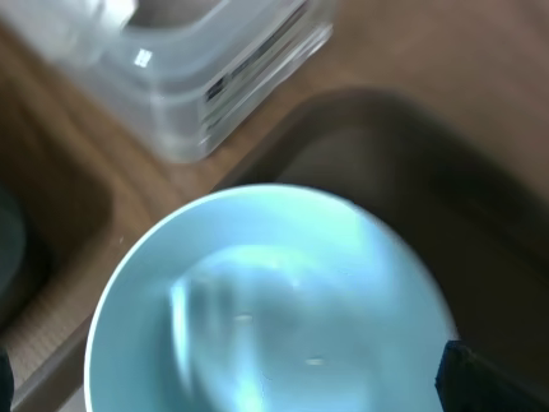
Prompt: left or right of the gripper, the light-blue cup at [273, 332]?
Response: right

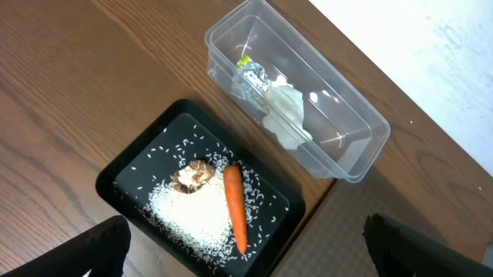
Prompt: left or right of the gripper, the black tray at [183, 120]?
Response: left

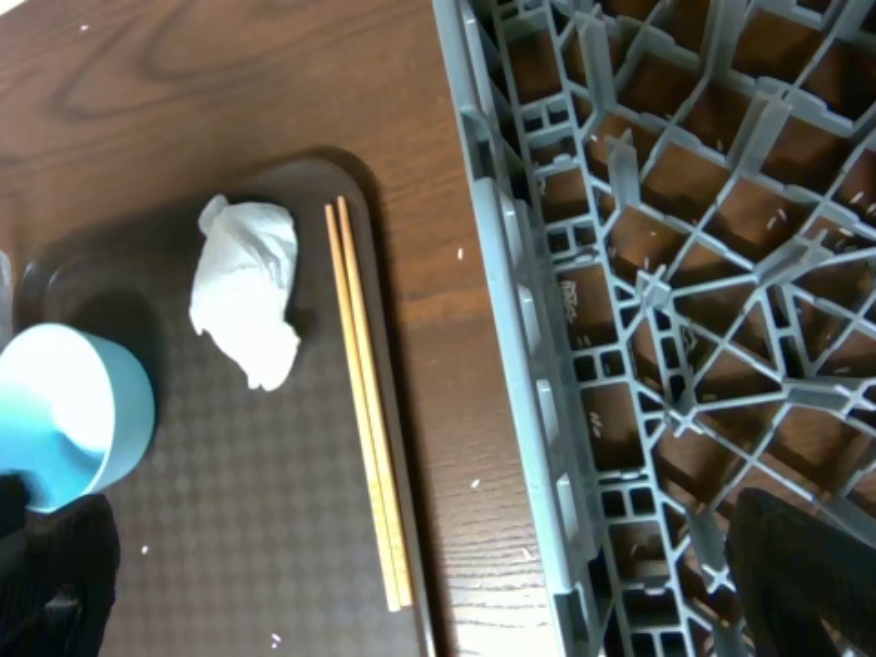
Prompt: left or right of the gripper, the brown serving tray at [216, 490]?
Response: left

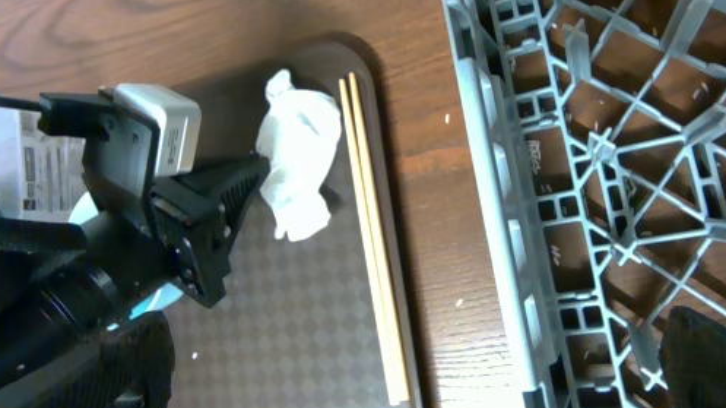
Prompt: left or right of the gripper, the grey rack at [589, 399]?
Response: right

